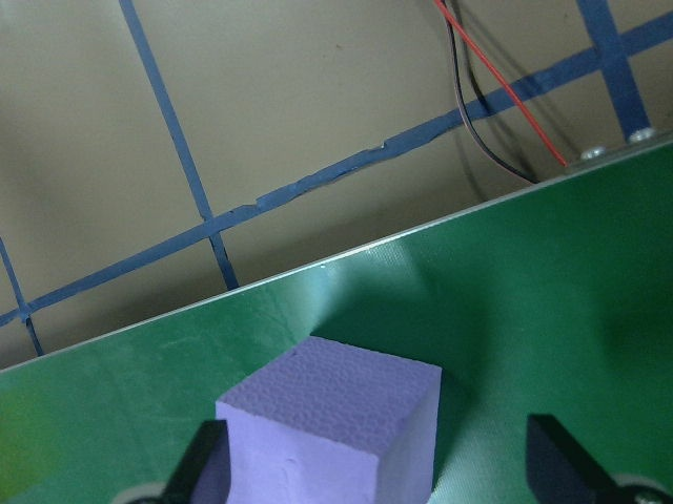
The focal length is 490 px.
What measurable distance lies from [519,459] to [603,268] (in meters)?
0.077

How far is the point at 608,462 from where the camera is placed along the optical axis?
6.52 inches

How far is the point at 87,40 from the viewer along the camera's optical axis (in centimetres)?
34.1

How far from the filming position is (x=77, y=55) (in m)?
0.348

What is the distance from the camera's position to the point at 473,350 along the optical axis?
0.594ft

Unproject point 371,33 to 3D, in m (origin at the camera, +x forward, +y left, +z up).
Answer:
(0.249, -0.016, 0.112)

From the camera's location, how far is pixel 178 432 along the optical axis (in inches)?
10.38

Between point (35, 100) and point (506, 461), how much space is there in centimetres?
41.0

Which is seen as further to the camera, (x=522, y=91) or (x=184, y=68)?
(x=184, y=68)

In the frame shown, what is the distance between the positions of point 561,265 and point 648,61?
10.5cm

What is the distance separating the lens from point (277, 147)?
28.7 centimetres

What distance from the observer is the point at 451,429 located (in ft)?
0.625

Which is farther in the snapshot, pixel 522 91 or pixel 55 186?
pixel 55 186

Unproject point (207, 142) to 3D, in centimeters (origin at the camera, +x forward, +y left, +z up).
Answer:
(31.0, 8.5, 7.0)

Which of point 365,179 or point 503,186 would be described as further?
point 365,179

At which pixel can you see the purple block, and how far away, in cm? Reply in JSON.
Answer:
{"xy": [337, 432], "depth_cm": 15.4}

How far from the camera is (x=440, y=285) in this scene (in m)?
0.182

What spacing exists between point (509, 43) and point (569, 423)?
0.163 m
